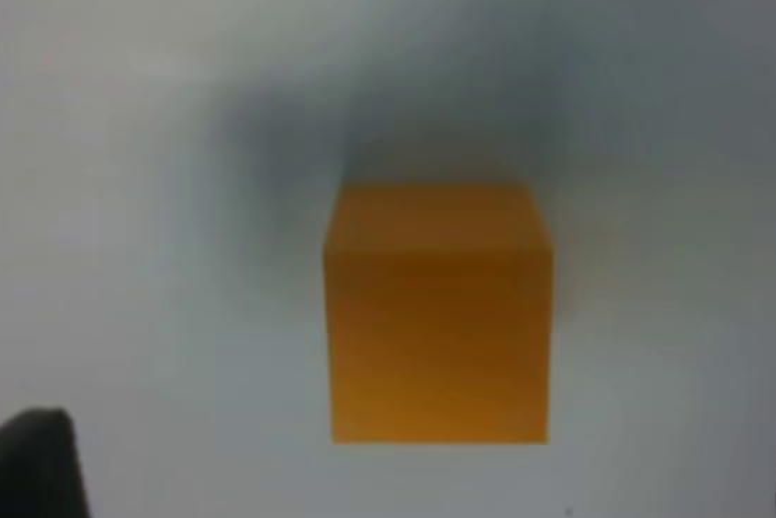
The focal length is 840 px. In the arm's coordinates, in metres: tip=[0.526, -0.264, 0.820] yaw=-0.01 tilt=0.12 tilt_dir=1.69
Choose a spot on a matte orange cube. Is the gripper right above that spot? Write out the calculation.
Matte orange cube: at (438, 312)
Where the gripper would land: (419, 352)
Offset right in the picture ≈ 0.003 m
Offset up in the picture ≈ 0.008 m
Picture right, in the arm's axes = (cos(yaw), sin(yaw)) = (cos(-0.01), sin(-0.01)) = (1.000, -0.010)
Picture up, in the arm's axes = (-sin(yaw), cos(yaw)) = (0.010, 1.000)
Move = offset right · picture right + offset up · picture up = 0.003 · (1.000, -0.010) + 0.008 · (0.010, 1.000) = (0.003, 0.008) m
Goal = tip + move = (0.526, -0.264) + (0.003, 0.008) = (0.529, -0.256) m
Distance to move = √(0.003² + 0.008²) = 0.009 m
Lined up (within 0.02 m)? 0.009 < 0.02, so yes
